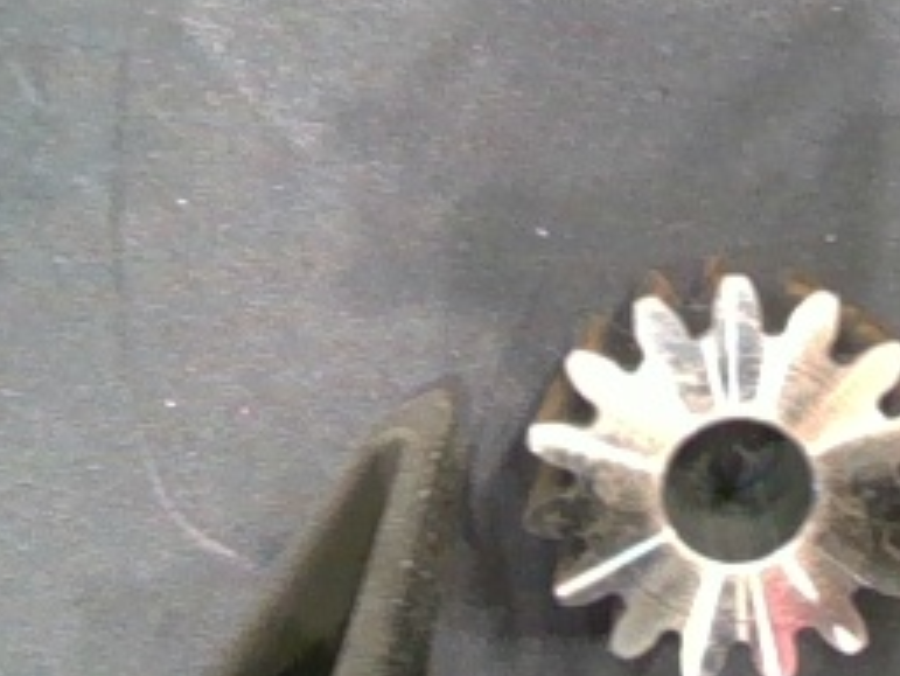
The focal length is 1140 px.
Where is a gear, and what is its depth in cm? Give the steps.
Position in the image: (740, 457)
Opposite edges: (737, 274), (737, 642)
Span in pixels = 642 − 274 = 368 px
Real span ≈ 3.6 cm
Distance from the camera = focal length × real span ÷ span in pixels = 1140 × 3.6 ÷ 368 = 11.2 cm
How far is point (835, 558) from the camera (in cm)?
10.9
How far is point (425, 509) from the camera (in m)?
0.103
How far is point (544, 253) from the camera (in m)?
0.130
